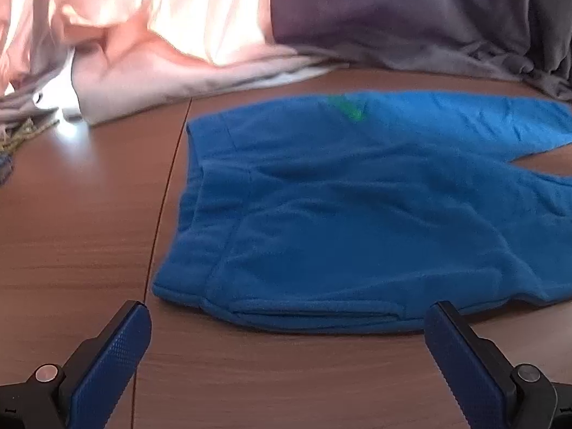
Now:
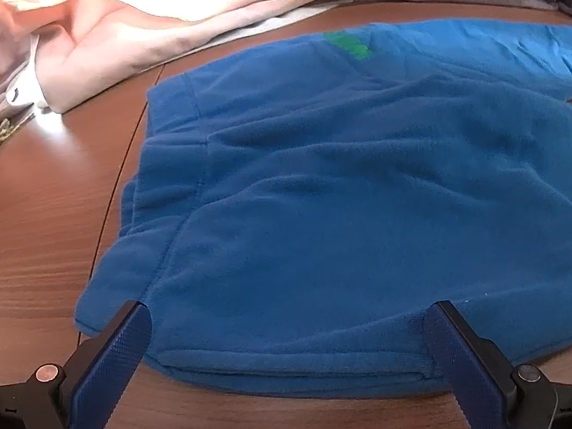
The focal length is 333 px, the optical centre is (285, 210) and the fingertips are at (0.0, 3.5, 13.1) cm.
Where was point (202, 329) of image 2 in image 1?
[258, 288]
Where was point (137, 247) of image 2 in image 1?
[204, 236]
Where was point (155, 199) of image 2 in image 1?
[212, 206]
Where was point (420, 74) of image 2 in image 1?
[400, 138]
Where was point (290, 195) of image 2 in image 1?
[312, 211]
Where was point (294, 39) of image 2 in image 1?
[304, 97]
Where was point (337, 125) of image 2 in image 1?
[343, 170]
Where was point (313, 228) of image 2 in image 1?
[326, 231]
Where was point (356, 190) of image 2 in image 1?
[353, 211]
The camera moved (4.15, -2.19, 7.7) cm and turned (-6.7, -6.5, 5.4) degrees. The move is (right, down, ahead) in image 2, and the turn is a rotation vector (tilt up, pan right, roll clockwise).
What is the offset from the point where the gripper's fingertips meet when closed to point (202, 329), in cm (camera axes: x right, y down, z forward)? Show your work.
Same point in image 1: (258, 288)
Lens distortion: small
With the camera's turn undone = (258, 288) rotated by (6.7, 6.5, -5.4) degrees = (301, 248)
Shift in x = 301 - 202 = 99 px
Pixels from centre = 301 - 285 = 16 px
Depth = (focal length * move right - pixels from centre * move ahead) / shift = (333 * 4.15 - 16 * 7.7) / 99 = (1381.95 - 123.2) / 99 = 1258.75 / 99 = 12.7 cm
Right of the camera: about -3.4 cm
Down from the camera: about 4.9 cm
Offset = (right, down, depth) - fingertips = (-3.4, 4.9, 12.7) - (0.0, 3.5, 13.1) = (-3.4, 1.4, -0.4) cm
If I closed now, would that point be between the fingertips? maybe
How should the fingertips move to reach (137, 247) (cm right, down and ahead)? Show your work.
Same point in image 1: (204, 236)
Lens distortion: too large to triangulate
Depth by eye: about 14.2 cm
Right of the camera: about -6.8 cm
Down from the camera: about 1.7 cm
Offset = (right, down, depth) - fingertips = (-6.8, 1.7, 14.2) - (0.0, 3.5, 13.1) = (-6.8, -1.8, 1.1) cm
If I closed now, would that point be between the fingertips? no
